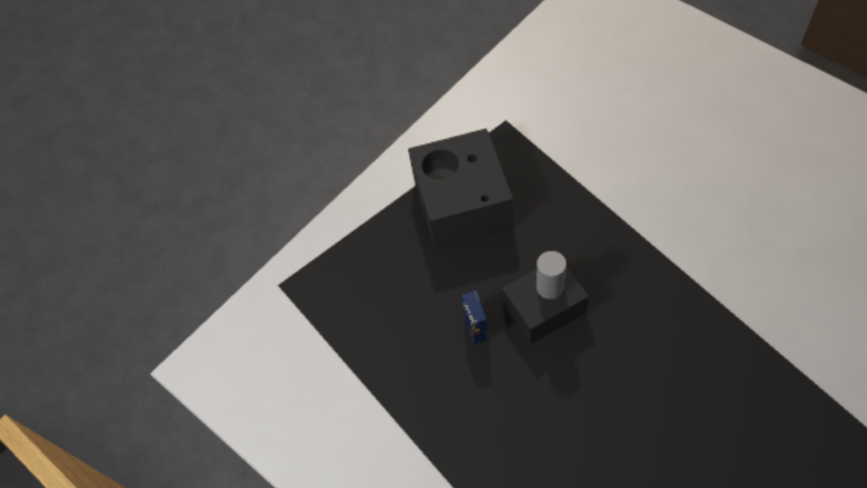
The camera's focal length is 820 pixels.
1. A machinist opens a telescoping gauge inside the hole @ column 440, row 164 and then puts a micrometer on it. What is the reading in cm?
5
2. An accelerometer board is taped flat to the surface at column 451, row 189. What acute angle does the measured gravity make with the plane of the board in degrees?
90
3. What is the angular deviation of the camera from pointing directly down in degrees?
32
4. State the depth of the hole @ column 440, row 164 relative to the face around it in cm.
2
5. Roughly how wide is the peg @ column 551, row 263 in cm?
3
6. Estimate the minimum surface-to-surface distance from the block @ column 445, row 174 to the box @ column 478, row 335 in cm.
11
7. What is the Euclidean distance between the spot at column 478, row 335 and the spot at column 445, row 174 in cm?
23
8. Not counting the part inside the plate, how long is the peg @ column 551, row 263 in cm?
6
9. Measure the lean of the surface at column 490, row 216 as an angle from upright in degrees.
0
